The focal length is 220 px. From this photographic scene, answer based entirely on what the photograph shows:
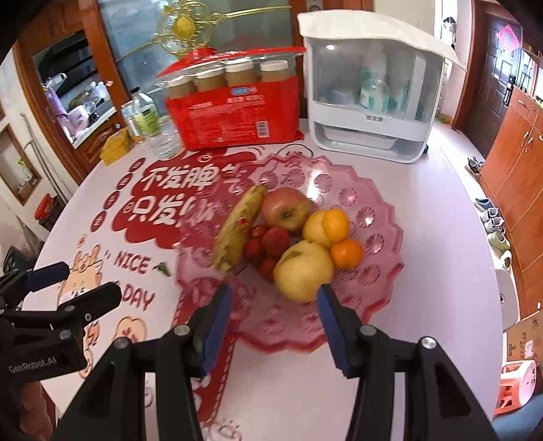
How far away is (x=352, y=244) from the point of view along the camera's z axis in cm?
23.2

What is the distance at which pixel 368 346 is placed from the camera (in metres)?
0.058

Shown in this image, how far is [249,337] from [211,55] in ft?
1.612

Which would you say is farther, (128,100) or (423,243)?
(128,100)

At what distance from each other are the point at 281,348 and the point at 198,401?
0.151 metres

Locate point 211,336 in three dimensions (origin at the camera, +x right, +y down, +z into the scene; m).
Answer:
(-0.024, 0.046, 0.074)

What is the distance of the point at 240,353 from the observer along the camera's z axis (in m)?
0.223

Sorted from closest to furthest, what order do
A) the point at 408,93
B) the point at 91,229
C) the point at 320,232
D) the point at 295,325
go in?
the point at 295,325
the point at 320,232
the point at 408,93
the point at 91,229

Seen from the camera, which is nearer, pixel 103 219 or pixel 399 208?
pixel 399 208

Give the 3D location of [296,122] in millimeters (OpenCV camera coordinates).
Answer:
(56, -222, 447)

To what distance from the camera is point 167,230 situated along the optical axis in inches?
14.00

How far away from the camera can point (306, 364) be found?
0.208 m

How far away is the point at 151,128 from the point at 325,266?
0.644m

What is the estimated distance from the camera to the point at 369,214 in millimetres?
267

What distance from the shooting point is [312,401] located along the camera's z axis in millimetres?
177

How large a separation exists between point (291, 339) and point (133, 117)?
2.455 ft

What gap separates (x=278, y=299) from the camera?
0.814 ft

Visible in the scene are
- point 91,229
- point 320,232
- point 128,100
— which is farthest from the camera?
point 128,100

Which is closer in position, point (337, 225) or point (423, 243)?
point (337, 225)

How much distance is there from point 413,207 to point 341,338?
13.88 inches

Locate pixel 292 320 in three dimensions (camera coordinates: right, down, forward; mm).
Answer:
(22, 104, 206)

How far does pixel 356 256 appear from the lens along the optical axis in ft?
0.748

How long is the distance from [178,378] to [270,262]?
8.65 inches
